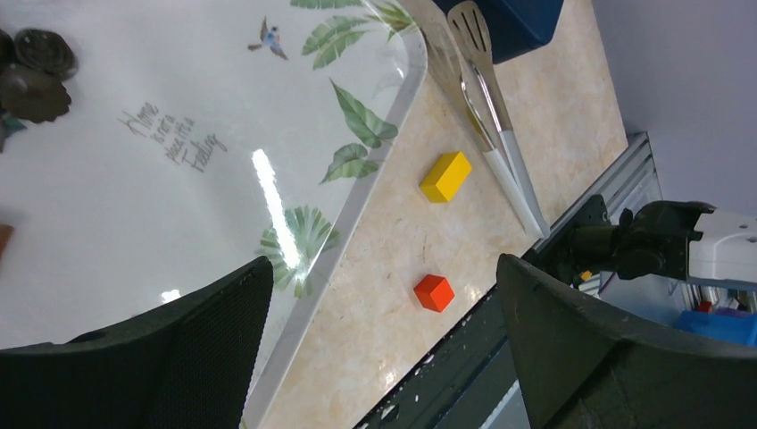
What's the remaining forward stroke to the chocolate located at (45, 55)?
(a) 19.5 cm
(b) 7.4 cm
(c) 12.0 cm

(c)

What's the remaining forward stroke to the leaf-print tray located at (203, 167)?
(a) 21.1 cm
(b) 38.3 cm
(c) 6.4 cm
(d) 11.7 cm

(d)

Identify whether the chocolate located at (45, 55) is left or right of the gripper in the image.
(a) left
(b) right

(a)

Left or right: which way must the jaws travel to line up with the leaf-print tray located at (203, 167)?
(a) left
(b) right

(a)

